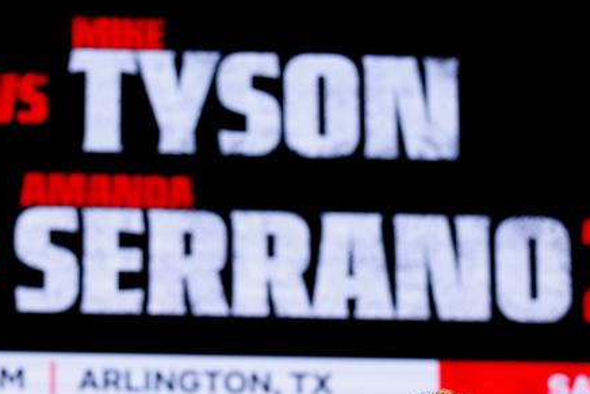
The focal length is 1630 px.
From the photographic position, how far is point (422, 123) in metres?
5.12

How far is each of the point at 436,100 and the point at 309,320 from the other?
2.67 feet

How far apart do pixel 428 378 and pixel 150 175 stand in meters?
1.04

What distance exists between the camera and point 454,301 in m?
4.97

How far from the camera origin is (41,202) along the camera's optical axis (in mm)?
4894

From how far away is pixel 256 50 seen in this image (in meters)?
5.14

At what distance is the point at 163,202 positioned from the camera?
16.2ft

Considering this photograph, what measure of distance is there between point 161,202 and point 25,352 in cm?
61

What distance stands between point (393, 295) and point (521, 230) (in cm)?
46

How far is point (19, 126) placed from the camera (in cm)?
496

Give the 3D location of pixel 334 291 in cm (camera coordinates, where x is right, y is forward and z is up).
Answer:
(12, 494, -29)

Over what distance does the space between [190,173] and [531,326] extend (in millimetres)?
1132

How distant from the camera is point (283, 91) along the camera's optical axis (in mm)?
5113

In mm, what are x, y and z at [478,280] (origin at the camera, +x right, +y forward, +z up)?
(558, 4999, -256)

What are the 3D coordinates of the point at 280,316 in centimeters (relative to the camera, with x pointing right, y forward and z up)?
(-4, 490, -36)

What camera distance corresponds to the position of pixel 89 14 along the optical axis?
16.8 ft

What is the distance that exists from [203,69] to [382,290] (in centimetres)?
88

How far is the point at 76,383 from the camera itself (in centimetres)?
477
